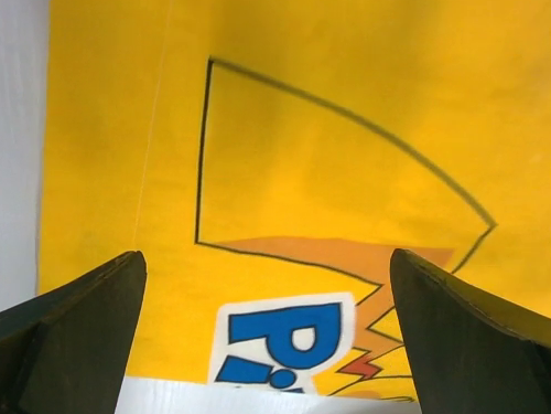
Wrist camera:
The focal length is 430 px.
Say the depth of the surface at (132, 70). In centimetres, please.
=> 16.7 centimetres
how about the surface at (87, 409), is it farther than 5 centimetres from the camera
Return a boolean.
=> true
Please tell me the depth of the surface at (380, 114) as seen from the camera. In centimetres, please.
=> 18.8 centimetres
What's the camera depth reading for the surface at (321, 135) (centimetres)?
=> 19.0 centimetres
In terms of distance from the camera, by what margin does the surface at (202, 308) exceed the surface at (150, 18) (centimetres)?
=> 7.6 centimetres
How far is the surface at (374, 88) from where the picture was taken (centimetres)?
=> 18.2 centimetres
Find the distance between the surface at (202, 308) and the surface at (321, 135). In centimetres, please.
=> 11.4 centimetres
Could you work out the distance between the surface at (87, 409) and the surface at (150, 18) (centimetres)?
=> 13.2 centimetres
